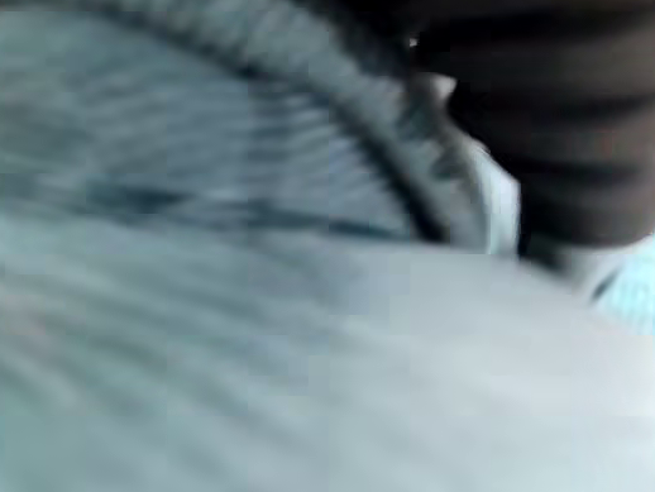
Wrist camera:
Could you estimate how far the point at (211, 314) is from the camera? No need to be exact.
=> roughly 9 cm
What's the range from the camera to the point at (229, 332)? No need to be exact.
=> roughly 9 cm
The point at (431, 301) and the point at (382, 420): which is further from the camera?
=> the point at (431, 301)
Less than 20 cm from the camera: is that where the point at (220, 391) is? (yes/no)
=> yes
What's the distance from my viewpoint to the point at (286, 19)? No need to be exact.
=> roughly 10 cm
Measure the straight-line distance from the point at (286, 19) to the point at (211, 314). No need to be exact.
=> roughly 7 cm
